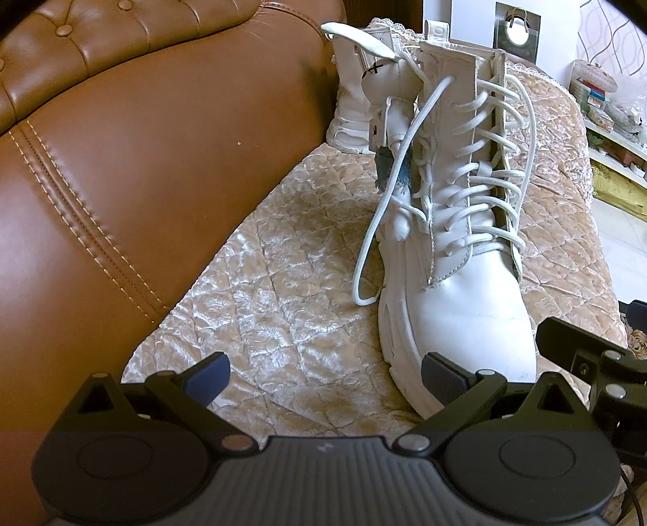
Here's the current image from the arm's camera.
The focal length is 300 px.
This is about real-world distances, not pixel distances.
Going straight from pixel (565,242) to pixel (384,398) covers 328 mm.
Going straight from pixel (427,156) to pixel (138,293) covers 279 mm.
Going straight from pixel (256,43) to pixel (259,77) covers 84 mm.
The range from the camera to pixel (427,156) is 200 mm.
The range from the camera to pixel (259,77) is 387 mm.
